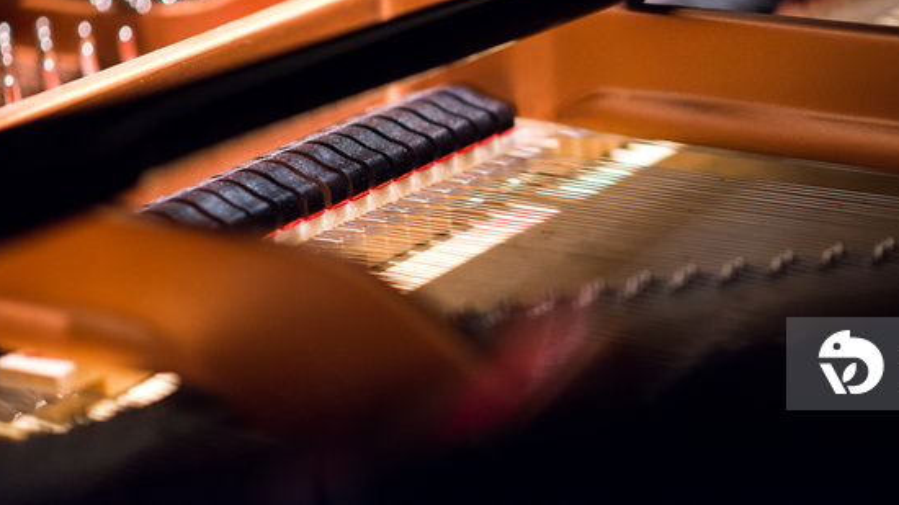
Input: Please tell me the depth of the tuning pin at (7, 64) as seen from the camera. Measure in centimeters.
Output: 88.0 centimeters
